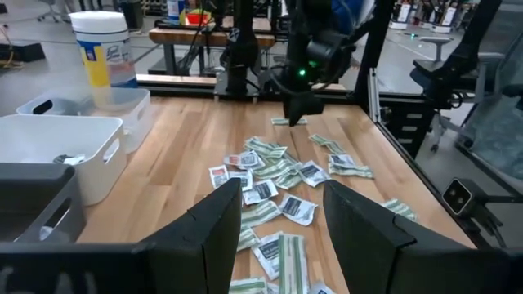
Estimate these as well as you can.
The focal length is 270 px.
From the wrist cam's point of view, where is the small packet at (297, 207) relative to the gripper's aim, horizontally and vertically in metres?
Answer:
Right by 0.041 m; down by 0.167 m.
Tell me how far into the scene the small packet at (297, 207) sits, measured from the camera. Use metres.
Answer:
0.405 m.
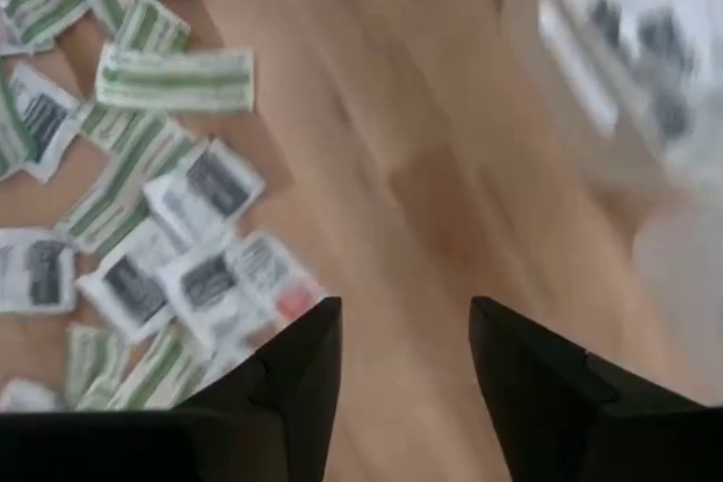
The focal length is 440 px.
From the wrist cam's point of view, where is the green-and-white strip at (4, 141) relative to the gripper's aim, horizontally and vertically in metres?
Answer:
Left by 0.223 m; up by 0.020 m.
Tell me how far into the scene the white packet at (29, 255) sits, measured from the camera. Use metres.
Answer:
0.249 m.
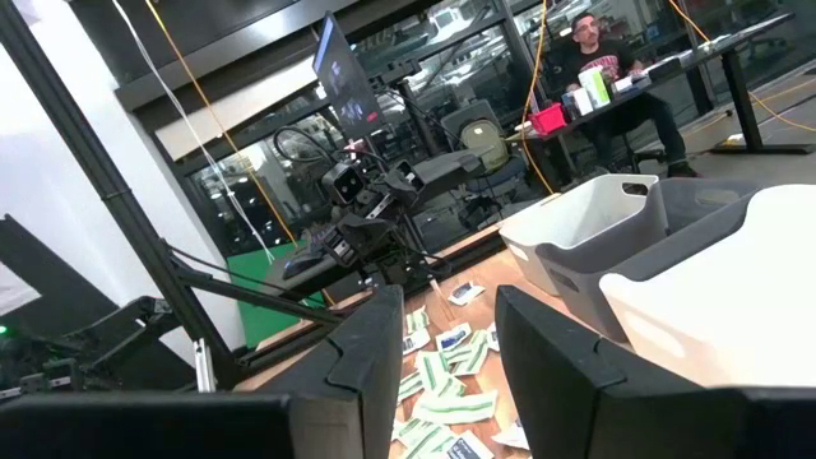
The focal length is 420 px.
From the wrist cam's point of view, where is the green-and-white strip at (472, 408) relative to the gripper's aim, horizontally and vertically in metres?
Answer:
Right by 0.042 m; down by 0.242 m.
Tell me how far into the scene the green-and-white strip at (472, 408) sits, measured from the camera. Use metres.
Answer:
0.396 m.
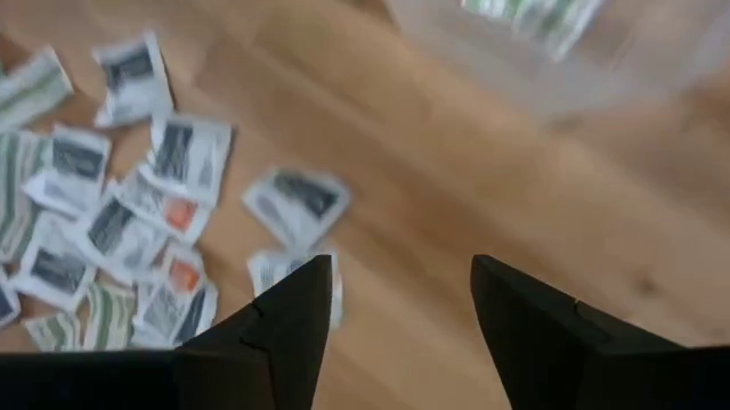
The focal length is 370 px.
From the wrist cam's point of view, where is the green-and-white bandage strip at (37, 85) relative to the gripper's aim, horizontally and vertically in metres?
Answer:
Left by 0.233 m; up by 0.045 m.
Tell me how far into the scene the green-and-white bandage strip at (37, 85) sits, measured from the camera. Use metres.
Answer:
0.243 m.
